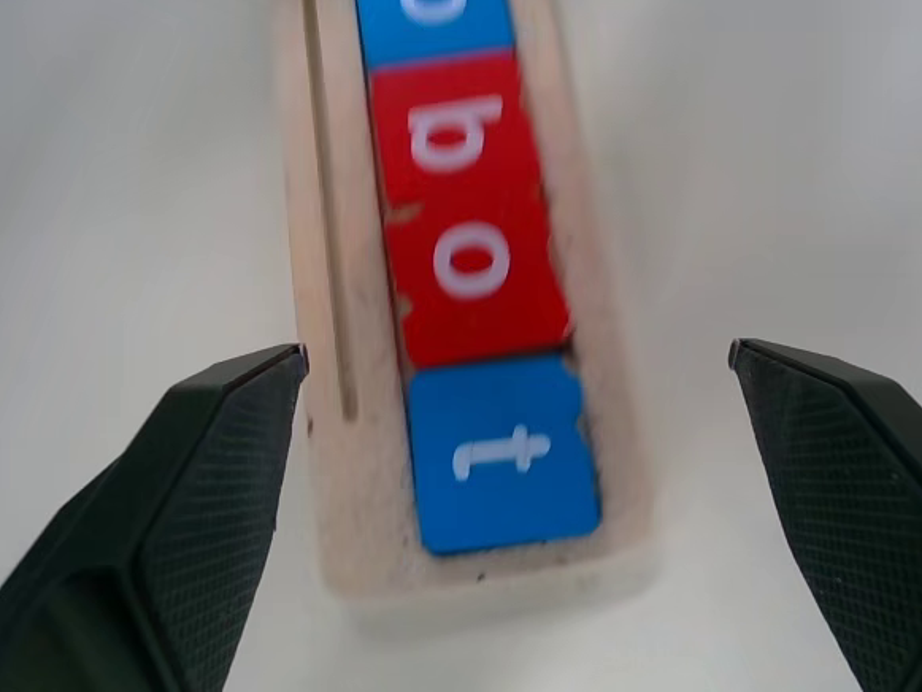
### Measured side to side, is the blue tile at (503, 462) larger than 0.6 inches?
Yep.

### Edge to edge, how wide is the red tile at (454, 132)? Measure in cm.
2.9 centimetres wide.

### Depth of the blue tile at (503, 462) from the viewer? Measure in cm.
Close to 10.2 centimetres.

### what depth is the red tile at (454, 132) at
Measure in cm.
Around 11.8 centimetres.

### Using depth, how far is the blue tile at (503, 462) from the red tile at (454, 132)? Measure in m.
I'd say 0.061 metres.

